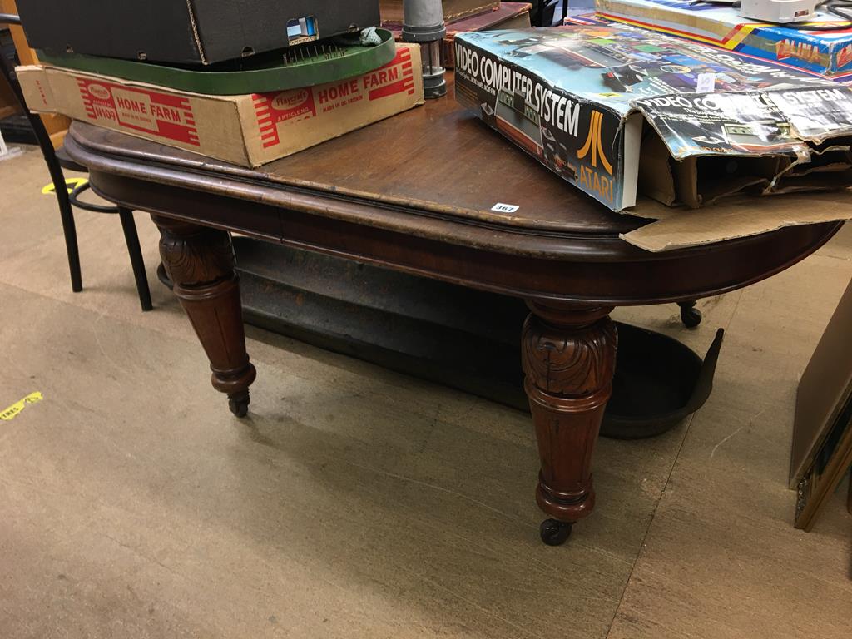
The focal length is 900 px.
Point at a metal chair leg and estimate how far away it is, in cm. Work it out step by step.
Location: (66, 225)
Edge pixels: (46, 156), (78, 292)
Apparent span = sqrt((78 - 46)^2 + (292 - 156)^2) = 140 px
Real span: about 43.1 cm
Distance = focal length * real span / apparent span = 900 * 43.1 / 140 = 277.1 cm
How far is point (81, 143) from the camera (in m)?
1.75
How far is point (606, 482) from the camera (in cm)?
198.4
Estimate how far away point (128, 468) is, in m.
2.12
